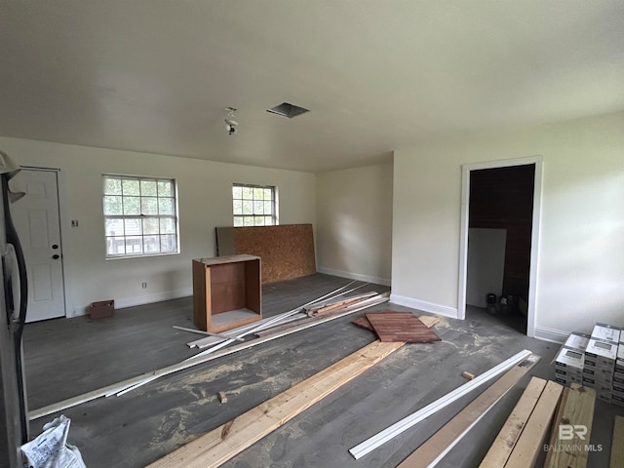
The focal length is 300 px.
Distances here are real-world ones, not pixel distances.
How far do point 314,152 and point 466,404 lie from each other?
4.05 metres

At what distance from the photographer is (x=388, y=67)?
2.17 meters

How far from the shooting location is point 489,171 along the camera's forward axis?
486cm

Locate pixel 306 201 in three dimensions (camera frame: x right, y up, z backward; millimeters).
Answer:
(-136, 829, -7625)

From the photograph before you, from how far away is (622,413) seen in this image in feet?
7.63

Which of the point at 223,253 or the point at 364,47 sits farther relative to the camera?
the point at 223,253

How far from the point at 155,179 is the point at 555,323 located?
6.26 meters

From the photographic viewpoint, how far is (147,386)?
2674 mm

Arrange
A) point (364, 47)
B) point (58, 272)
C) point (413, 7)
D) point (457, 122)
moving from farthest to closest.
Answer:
point (58, 272) → point (457, 122) → point (364, 47) → point (413, 7)

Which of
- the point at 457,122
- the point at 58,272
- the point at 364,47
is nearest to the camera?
the point at 364,47

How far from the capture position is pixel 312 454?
6.24 feet

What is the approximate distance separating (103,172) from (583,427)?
6.22 metres

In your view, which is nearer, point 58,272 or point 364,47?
point 364,47

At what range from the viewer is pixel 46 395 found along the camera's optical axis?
8.35 ft

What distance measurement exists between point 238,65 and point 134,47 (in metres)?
0.65

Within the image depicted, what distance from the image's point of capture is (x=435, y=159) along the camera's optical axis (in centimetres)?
448

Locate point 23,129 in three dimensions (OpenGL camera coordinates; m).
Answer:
(-3.44, 1.25, -3.59)

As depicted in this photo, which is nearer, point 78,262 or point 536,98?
point 536,98

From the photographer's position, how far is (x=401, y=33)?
69.2 inches

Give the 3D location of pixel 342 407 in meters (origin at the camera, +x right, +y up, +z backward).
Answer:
(0.24, -1.36, -2.36)

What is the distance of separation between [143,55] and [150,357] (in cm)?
285

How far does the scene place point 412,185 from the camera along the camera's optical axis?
4.75 m

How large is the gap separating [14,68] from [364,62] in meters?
2.47
